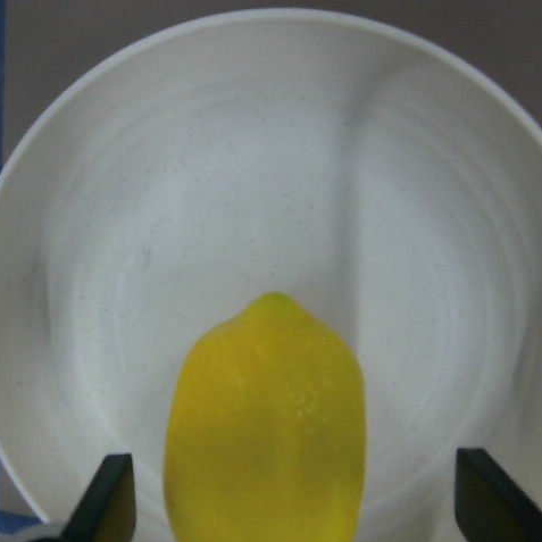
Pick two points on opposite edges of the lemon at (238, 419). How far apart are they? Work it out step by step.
Physical span ≈ 5.5 cm
Edges: (169, 419), (365, 419)
Span in pixels = 365 − 169 = 196 px
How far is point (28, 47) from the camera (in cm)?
18.3
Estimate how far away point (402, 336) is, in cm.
18.0
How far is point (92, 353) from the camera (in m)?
0.192
